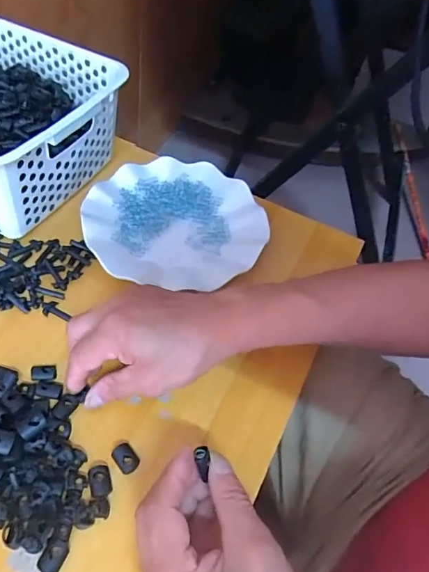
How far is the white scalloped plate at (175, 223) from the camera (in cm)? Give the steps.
Opposite edges: (80, 223), (269, 223)
Physical size ≈ 20.0 cm
Size in pixels = 269 - 80 = 189 px
Focal length ≈ 460 px
Depth = focal length × physical size / size in pixels = 460 × 20.0 / 189 = 48.7 cm
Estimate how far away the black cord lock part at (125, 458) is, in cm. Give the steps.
Opposite edges: (116, 445), (134, 471)
Physical size ≈ 2.3 cm
Size in pixels = √((134 - 116)² + (471 - 445)²) = 32 px
Depth = focal length × physical size / size in pixels = 460 × 2.3 / 32 = 33.1 cm
